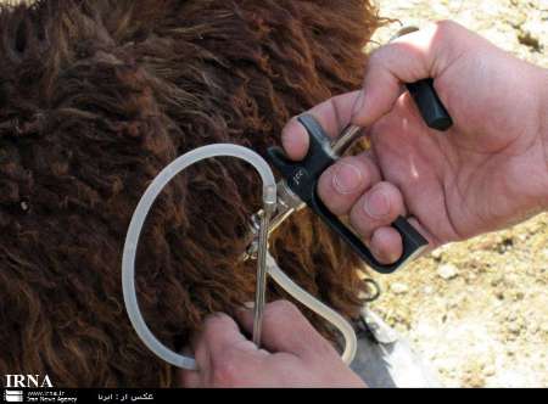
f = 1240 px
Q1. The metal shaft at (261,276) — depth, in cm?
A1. 68 centimeters

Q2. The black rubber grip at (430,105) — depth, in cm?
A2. 69 centimeters

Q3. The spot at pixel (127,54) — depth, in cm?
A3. 71 centimeters

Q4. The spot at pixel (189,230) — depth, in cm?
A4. 72 centimeters

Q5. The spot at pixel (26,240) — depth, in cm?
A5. 67 centimeters

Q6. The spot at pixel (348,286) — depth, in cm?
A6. 85 centimeters

